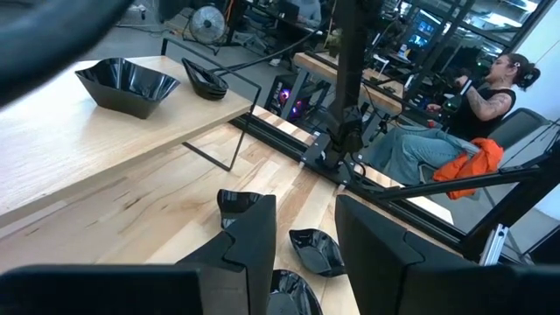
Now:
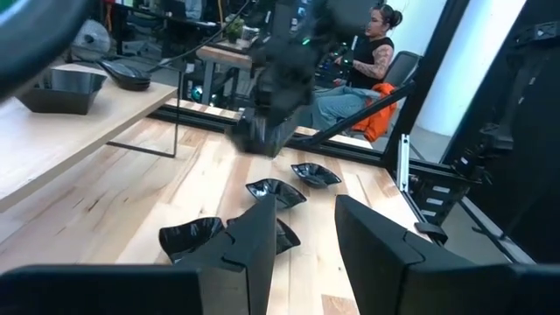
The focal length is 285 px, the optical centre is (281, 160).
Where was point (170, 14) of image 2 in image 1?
[282, 15]
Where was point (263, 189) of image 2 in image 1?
[307, 242]
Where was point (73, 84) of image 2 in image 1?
[145, 84]
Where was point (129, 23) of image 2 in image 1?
[245, 16]
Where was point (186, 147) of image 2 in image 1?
[246, 162]
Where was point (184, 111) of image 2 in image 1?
[256, 121]
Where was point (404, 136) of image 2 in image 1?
[501, 228]
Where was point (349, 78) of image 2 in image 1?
[448, 123]
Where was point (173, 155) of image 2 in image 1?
[229, 168]
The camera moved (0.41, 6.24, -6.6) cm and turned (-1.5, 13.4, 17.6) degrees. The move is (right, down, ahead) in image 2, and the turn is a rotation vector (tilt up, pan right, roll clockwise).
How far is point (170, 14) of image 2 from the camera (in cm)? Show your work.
Match in image 1: (282, 15)
Lens distortion: small
With the camera's turn undone = (282, 15) rotated by (1.5, -13.4, -17.6) degrees = (166, 16)
Shift in x = 166 - 170 = -4 px, too small to triangulate
Estimated depth ≈ 346.7 cm
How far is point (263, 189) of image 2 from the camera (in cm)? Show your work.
Match in image 1: (307, 242)
Lens distortion: small
With the camera's turn undone = (307, 242) rotated by (1.5, -13.4, -17.6) degrees = (263, 232)
Shift in y = 232 - 189 = 43 px
Pixels from centre = 232 - 160 = 72 px
Depth = (focal length × move down - pixels from centre × move ahead) / shift = (285 × 6.24 - 72 × (-6.6)) / 43 = (1778.4 - (-475.2)) / 43 = 2253.6 / 43 = 52.4 cm
